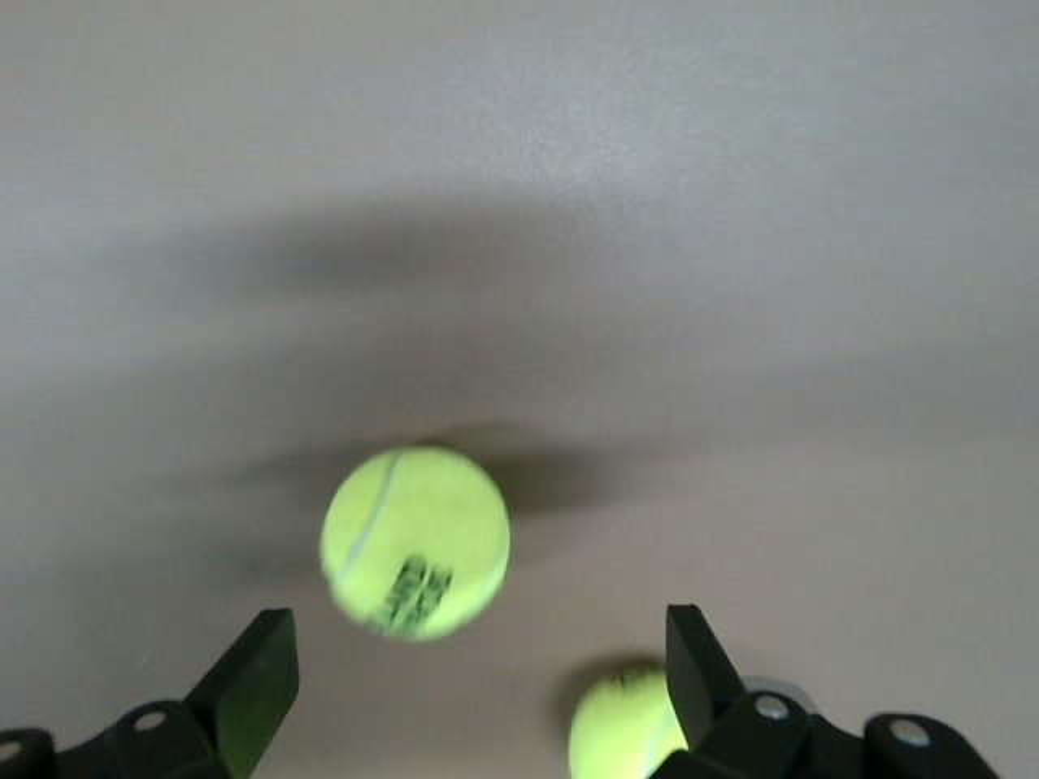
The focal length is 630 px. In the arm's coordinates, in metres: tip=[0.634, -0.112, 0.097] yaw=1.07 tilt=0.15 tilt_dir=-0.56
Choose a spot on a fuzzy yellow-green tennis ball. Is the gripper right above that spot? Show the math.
Fuzzy yellow-green tennis ball: at (416, 523)
Where the gripper would land: (492, 510)
Gap right in the image ≈ -0.026 m
Gap up in the image ≈ 0.002 m
Image right, in the arm's axes = (cos(yaw), sin(yaw)) = (cos(1.07), sin(1.07)) = (0.480, 0.877)
Image up, in the arm's axes = (-sin(yaw), cos(yaw)) = (-0.877, 0.480)
Move = gap right * image right + gap up * image up = -0.026 * (0.480, 0.877) + 0.002 * (-0.877, 0.480) = (-0.014, -0.022) m
New position = tip + move = (0.634, -0.112) + (-0.014, -0.022) = (0.620, -0.134) m
Length of the move = sqrt((-0.014)^2 + (-0.022)^2) = 0.026 m
Lined up (within 0.02 m)? 0.026 >= 0.02, so no
